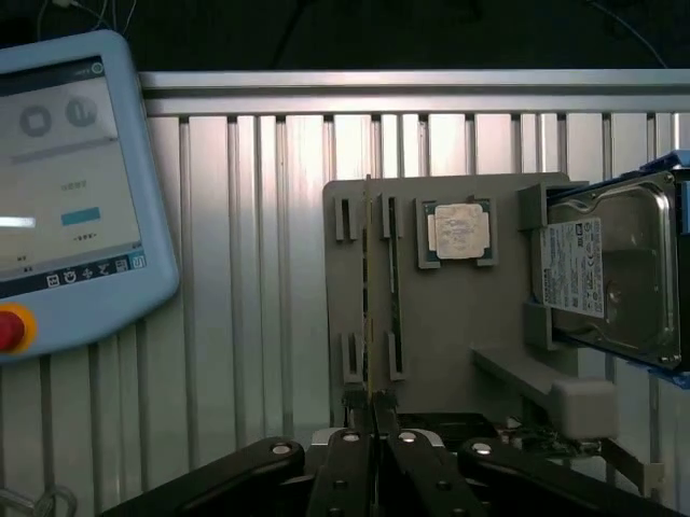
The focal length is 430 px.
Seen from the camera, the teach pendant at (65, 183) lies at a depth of 31.3 centimetres.
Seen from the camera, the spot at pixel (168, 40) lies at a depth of 117.4 centimetres.
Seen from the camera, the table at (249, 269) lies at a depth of 35.0 centimetres.
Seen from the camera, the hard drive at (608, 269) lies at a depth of 24.8 centimetres.
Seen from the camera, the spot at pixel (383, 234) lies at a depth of 32.6 centimetres.
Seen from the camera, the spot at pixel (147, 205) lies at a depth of 31.3 centimetres.
